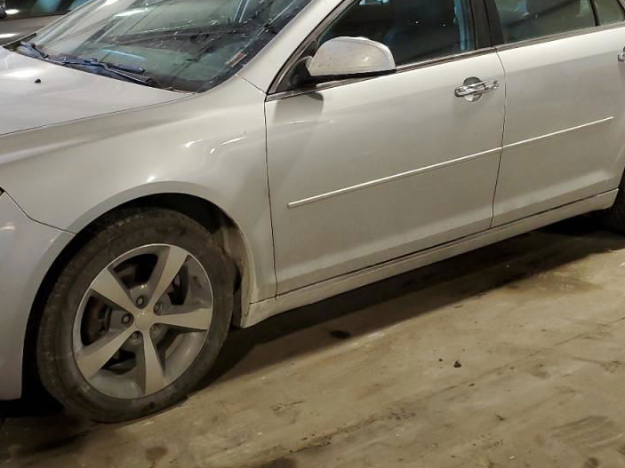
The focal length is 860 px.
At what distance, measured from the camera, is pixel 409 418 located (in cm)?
262

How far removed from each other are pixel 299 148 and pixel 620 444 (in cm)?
122

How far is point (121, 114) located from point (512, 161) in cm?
153

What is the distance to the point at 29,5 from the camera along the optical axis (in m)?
5.07

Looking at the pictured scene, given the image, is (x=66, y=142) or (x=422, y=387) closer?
(x=66, y=142)

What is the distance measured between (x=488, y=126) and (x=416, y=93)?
0.36 metres

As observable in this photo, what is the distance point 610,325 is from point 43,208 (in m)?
2.12

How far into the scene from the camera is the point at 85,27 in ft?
10.6

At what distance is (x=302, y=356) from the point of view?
9.74 feet

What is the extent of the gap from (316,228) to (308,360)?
49 cm

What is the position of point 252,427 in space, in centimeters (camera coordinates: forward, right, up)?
(254, -18, -56)

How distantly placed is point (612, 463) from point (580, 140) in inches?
56.7

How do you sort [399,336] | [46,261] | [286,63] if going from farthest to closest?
1. [399,336]
2. [286,63]
3. [46,261]

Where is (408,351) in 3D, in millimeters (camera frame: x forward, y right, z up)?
(3021, 323, -396)

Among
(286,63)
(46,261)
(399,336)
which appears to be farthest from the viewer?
(399,336)

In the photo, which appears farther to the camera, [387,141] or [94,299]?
[387,141]

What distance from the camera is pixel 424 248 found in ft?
10.2

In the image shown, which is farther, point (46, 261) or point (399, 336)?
point (399, 336)

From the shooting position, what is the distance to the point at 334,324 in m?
3.21

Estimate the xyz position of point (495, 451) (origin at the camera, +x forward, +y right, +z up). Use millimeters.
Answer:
(2475, 496, -592)

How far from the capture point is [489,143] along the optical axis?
3.12 meters

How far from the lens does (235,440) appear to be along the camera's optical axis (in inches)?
97.3

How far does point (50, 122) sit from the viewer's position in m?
2.35
